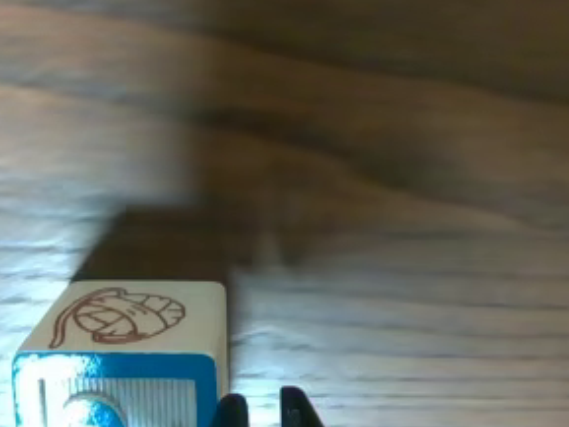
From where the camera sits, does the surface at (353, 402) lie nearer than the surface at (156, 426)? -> No
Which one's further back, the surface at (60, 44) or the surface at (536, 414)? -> surface at (536, 414)
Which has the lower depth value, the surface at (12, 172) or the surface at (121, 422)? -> surface at (121, 422)
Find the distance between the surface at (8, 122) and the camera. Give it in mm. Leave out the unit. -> 110
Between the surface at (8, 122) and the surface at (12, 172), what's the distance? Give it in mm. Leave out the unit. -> 9
